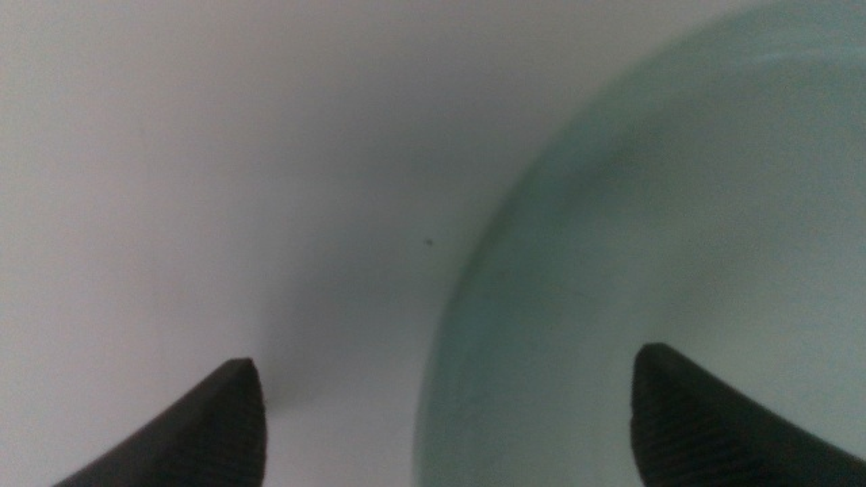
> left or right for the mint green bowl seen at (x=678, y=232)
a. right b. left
a
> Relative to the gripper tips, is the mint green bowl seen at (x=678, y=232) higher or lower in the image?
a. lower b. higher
b
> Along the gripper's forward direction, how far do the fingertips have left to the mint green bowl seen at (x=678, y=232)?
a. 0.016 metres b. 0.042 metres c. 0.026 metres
c
